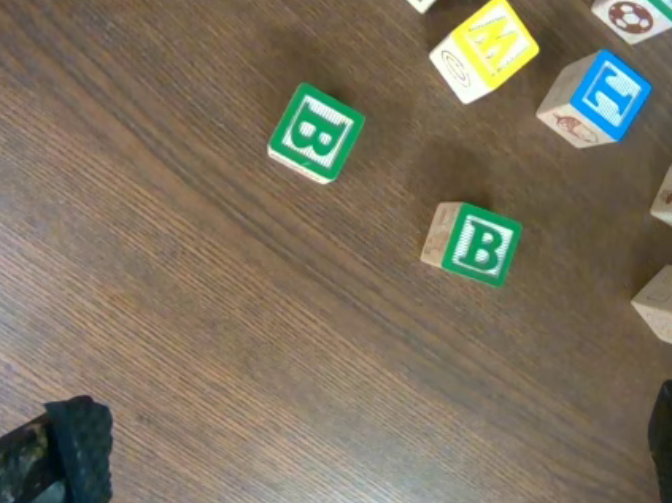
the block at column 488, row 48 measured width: 40 millimeters.
